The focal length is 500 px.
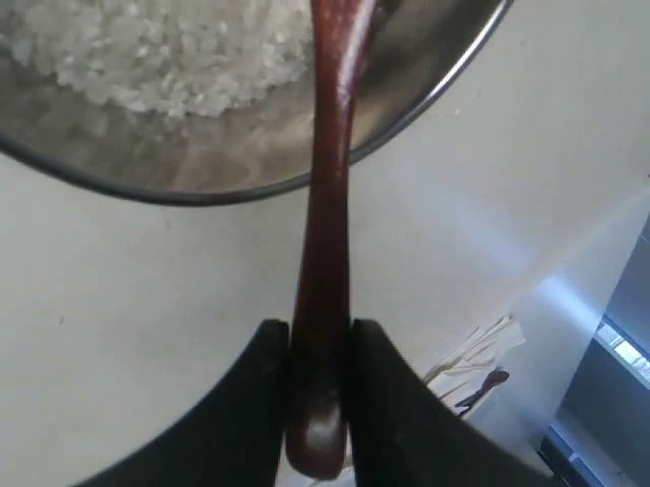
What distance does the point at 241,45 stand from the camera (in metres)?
0.122

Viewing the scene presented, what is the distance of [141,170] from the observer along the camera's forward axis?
4.22 inches

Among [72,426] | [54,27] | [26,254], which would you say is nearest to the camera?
[54,27]

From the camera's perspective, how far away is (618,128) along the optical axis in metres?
0.398

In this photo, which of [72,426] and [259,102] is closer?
[259,102]

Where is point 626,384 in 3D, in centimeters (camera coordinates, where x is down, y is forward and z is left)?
(66.3, 206.8, -123.9)

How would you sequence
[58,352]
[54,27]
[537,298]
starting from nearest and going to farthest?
[54,27]
[58,352]
[537,298]

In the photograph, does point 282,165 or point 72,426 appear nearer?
point 282,165

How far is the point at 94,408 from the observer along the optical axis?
25.1cm

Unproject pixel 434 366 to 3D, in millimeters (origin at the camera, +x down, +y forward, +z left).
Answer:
(154, 535, -118)

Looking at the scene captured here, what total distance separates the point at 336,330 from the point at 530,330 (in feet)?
2.110

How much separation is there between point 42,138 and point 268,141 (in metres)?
0.060

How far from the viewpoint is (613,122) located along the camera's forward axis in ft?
1.261

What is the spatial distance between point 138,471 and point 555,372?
1.139 m

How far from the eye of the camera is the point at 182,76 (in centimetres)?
11.8

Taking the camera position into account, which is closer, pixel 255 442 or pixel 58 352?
pixel 255 442

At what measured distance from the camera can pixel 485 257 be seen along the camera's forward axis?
0.419 meters

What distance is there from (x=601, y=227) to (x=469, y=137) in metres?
0.344

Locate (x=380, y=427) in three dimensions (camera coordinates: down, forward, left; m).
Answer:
(0.031, 0.075, -0.009)

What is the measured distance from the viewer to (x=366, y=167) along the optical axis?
0.251 metres

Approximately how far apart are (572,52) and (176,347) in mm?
273

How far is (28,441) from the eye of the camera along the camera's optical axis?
0.239 metres

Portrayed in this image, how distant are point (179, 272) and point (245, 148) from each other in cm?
10.8
